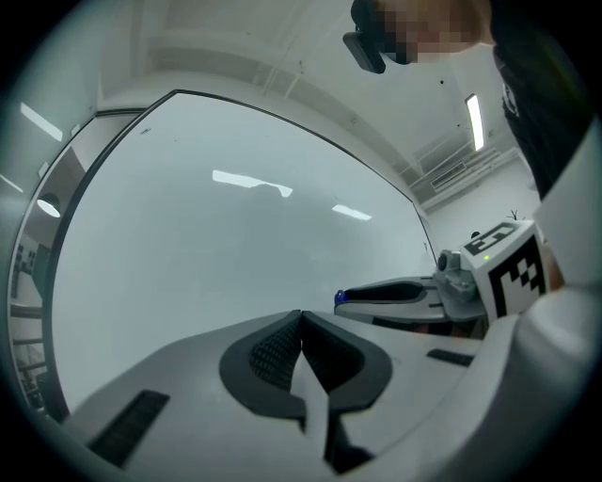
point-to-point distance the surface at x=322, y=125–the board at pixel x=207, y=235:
201.7cm
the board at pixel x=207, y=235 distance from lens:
14.4cm
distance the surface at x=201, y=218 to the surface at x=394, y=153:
335.2cm
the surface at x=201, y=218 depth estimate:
14.6cm
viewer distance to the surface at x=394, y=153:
225.7cm
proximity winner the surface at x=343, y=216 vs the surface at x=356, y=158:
the surface at x=343, y=216
